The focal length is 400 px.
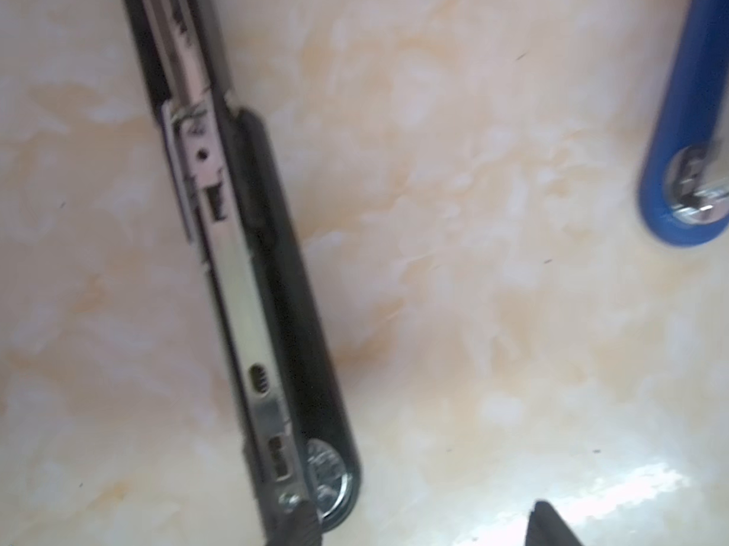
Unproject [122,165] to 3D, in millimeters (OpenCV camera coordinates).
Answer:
(-93, -39, 175)

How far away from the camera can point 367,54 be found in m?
0.16

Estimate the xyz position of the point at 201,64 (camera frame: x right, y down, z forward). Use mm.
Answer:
(-53, -65, 147)

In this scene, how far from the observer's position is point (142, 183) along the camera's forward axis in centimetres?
17.4

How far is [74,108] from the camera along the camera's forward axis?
17.9 cm

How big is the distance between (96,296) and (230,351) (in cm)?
7.2

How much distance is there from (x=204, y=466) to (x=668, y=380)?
18.8 centimetres

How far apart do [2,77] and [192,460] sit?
6.27 inches

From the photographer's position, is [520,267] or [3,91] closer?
[520,267]

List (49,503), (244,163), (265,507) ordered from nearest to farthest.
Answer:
(265,507) → (244,163) → (49,503)

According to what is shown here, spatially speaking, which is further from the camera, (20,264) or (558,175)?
(20,264)

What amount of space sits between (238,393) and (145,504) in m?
0.07

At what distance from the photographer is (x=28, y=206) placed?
0.586 ft

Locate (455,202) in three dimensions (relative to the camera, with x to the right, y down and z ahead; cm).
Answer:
(3.7, -2.6, 15.7)

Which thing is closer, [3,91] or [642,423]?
[642,423]

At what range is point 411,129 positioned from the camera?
16.1cm

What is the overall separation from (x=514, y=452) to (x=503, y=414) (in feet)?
0.05

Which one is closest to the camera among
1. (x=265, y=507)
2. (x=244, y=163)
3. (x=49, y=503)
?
(x=265, y=507)

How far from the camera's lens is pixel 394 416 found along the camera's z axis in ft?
0.51

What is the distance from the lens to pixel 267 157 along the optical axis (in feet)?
0.54

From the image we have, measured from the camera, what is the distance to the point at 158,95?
14.7 cm

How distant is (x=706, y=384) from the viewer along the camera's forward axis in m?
0.14

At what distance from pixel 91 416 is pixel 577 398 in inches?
7.56
